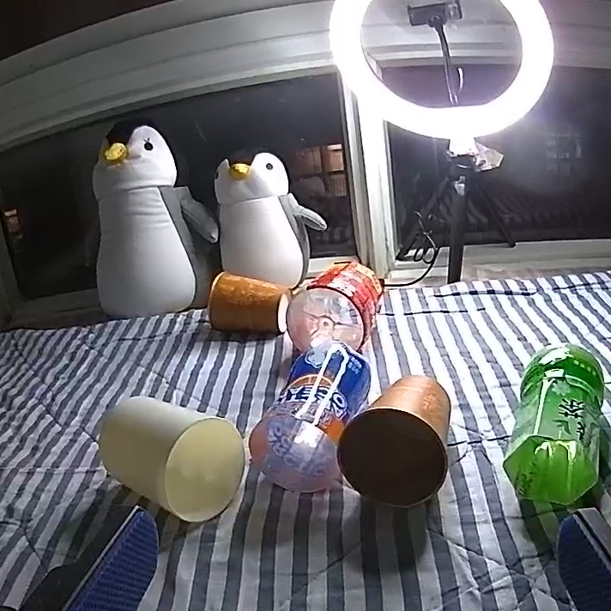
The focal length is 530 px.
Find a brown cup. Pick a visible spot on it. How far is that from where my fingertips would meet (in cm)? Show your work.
Where the fingertips would meet: pixel (360, 510), depth ≈ 12.9 cm
Brown cup: pixel (393, 451), depth ≈ 33.7 cm
Forward = object depth − fingertip depth = 33.7 − 12.9 = 20.8 cm
Right of the fingertips ≈ 2.3 cm
Down from the fingertips ≈ 2.0 cm
Total distance = √(forward² + right² + down²) = √(20.8² + 2.3² + 2.0²) = 21.0 cm
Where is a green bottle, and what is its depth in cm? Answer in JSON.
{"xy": [555, 444], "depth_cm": 30.7}
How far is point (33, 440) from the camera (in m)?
0.46
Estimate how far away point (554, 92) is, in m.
0.70
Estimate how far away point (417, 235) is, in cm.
76.5
